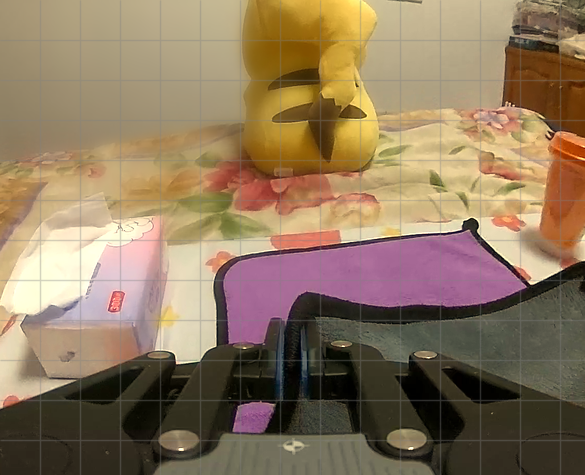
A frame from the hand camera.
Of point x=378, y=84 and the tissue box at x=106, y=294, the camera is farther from point x=378, y=84.
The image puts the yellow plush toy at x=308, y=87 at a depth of 575 mm.
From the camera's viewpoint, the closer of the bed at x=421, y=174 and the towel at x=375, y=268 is the towel.
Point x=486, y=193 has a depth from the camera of 568 mm.
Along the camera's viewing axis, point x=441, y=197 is 552 mm out.
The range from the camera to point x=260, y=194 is 559 mm.
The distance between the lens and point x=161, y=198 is 582 mm.
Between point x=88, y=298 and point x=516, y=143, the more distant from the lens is point x=516, y=143.
